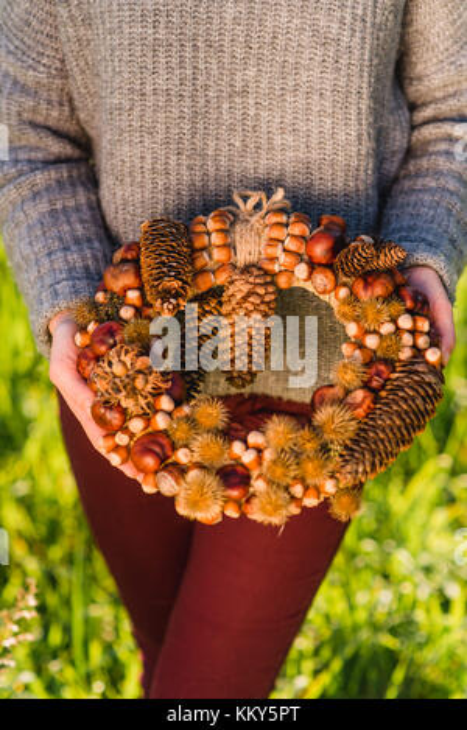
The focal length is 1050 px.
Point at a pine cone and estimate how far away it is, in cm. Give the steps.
Position in the image: (393, 421)
Edges: (344, 484), (431, 368)
Size in the image = sqrt((431 - 344)**2 + (484 - 368)**2) = 145 px
True size ~ 12.5 cm
Depth = focal length * true size / size in the image = 1050 * 12.5 / 145 = 90.5 cm
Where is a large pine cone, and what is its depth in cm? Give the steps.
Position in the image: (248, 305)
Edges: (242, 386), (252, 265)
Size in the image = sqrt((252 - 242)**2 + (386 - 265)**2) = 121 px
True size ~ 11.1 cm
Depth = focal length * true size / size in the image = 1050 * 11.1 / 121 = 96.3 cm
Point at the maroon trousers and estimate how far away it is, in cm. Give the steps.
Position in the image: (201, 581)
Edges: (61, 416), (285, 649)
Size in the image = sqrt((285 - 61)**2 + (649 - 416)**2) = 323 px
True size ~ 33.6 cm
Depth = focal length * true size / size in the image = 1050 * 33.6 / 323 = 109.2 cm
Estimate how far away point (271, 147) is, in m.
1.008
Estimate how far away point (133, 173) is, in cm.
102.7
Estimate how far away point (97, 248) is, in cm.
108.1
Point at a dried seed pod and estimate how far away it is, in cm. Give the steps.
Position in the image: (201, 497)
Edges: (196, 469), (204, 522)
Size in the image = sqrt((204 - 196)**2 + (522 - 469)**2) = 54 px
True size ~ 4.5 cm
Depth = focal length * true size / size in the image = 1050 * 4.5 / 54 = 87.5 cm
